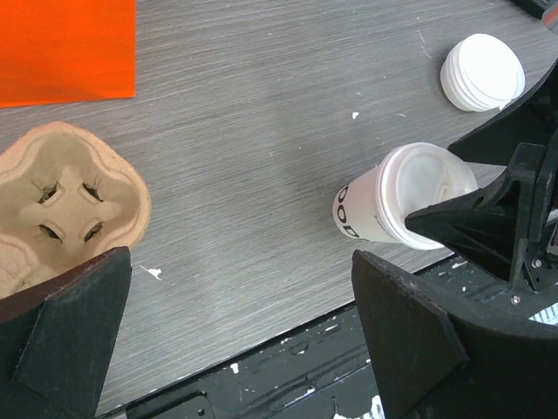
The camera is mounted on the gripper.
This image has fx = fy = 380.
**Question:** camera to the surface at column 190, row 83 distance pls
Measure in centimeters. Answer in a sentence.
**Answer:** The z-distance from the camera to the surface at column 190, row 83 is 37.6 cm.

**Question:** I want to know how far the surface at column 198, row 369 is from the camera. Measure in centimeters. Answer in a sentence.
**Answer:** In this image, the depth of the surface at column 198, row 369 is roughly 34.1 cm.

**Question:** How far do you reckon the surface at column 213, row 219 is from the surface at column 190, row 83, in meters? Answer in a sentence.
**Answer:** A straight line from the surface at column 213, row 219 to the surface at column 190, row 83 would be 0.140 m long.

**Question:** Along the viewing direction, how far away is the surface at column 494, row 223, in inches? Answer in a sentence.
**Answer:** The estimated depth of the surface at column 494, row 223 from the camera is 9.4 in.

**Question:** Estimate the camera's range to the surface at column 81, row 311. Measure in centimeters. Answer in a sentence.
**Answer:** Along the camera's viewing axis, the surface at column 81, row 311 is 10.0 cm out.

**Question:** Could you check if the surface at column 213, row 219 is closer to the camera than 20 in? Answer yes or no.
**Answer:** yes

